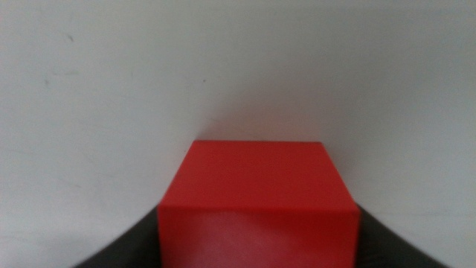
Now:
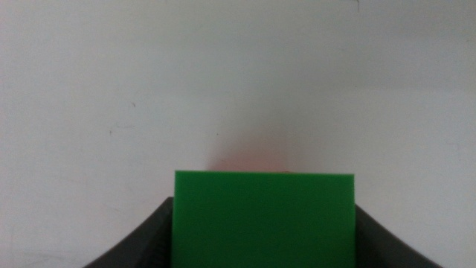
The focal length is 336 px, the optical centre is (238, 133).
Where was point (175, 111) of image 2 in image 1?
[135, 46]
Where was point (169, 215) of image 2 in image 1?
on the gripper
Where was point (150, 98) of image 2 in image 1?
[93, 27]
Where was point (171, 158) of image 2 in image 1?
[139, 118]
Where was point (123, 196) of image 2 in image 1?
[82, 170]
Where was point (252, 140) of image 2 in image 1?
[259, 87]
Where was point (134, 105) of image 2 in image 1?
[71, 39]
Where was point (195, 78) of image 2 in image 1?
out of view
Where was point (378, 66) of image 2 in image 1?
out of view
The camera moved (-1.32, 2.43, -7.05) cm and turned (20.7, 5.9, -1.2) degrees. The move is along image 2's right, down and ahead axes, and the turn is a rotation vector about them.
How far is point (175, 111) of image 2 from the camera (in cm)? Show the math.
Match in image 1: (135, 46)
Lens distortion: small
With the camera's turn undone = (135, 46) rotated by (-20.7, -5.9, 1.2) degrees = (100, 166)
Parallax in x = 100 - 175 = -75 px
Pixels from centre = 100 - 238 = -138 px
Depth = (focal length * move right - pixels from centre * move ahead) / parallax = (336 * (-1.32) - (-138) * (-7.05)) / (-75) = (-443.52 - 972.9) / (-75) = -1416.42 / (-75) = 18.9 cm
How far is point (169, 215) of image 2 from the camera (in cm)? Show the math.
Match in image 1: it moves with the camera, so can't triangulate
Depth by eye ~ 10.2 cm
